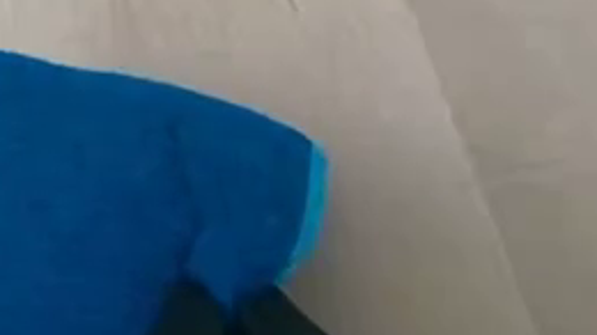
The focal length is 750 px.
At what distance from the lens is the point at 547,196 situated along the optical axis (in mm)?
122

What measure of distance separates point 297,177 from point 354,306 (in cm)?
2.6

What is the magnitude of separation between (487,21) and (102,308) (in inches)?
3.01

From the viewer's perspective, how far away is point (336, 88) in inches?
5.07

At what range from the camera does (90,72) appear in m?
0.12

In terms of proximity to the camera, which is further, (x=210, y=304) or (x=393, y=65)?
(x=393, y=65)

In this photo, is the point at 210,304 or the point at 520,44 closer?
the point at 210,304

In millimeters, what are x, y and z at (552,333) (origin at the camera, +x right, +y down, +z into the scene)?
(37, 25, 119)

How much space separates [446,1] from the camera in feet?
0.42

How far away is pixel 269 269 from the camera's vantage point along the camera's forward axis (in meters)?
0.11

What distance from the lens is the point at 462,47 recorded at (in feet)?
0.41

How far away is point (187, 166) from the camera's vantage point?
0.12 metres

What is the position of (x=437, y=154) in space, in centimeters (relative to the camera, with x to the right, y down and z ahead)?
(2.1, -0.2, 12.5)

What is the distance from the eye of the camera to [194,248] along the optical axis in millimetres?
115

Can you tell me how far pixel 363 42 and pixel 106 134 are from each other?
0.04 metres

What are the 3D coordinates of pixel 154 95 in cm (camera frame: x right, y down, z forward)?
(-2.4, -1.2, 12.0)

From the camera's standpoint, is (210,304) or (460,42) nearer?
(210,304)

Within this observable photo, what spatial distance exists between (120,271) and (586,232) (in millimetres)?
71

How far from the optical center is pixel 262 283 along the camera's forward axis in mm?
109

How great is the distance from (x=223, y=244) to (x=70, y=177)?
0.03 m
